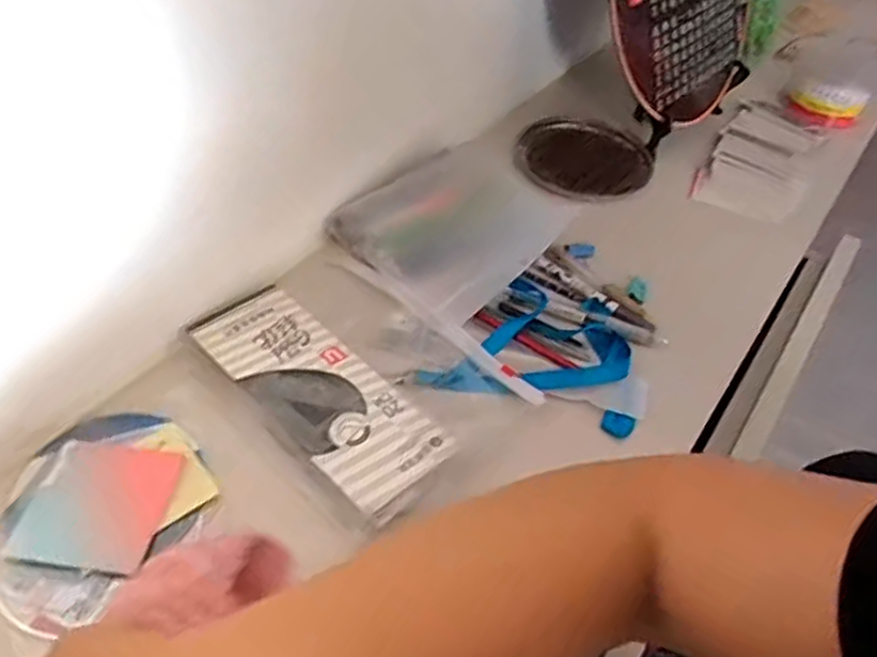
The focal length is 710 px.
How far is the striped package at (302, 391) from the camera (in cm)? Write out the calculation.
Edge pixels: (226, 306), (421, 494)
Actual span ≈ 19.4 cm
Span in the image = sqrt((421 - 226)^2 + (494 - 306)^2) = 271 px
Depth = focal length * actual span / span in the image = 710 * 19.4 / 271 = 50.8 cm
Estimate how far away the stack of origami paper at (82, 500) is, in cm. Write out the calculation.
Edge pixels: (4, 556), (183, 457)
Actual span ≈ 12.6 cm
Span in the image = sqrt((183 - 4)^2 + (556 - 457)^2) = 205 px
Depth = focal length * actual span / span in the image = 710 * 12.6 / 205 = 43.6 cm
